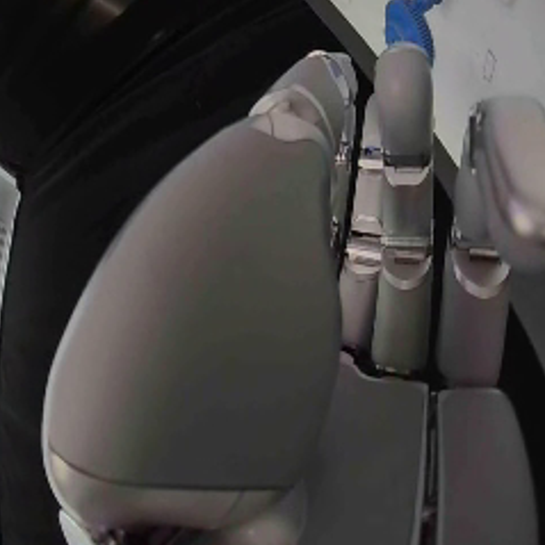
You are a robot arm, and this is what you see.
> From where this photo was taken, how far away is point 58,217 in cm?
106.7
> Check: point 74,179 nearer than 80 centimetres to camera? Return a boolean.
false
> Give me the depth of point 37,117. I need it in cm.
102.8
> Please identify which of point 1,121 and point 60,30 is nearest the camera.
point 60,30
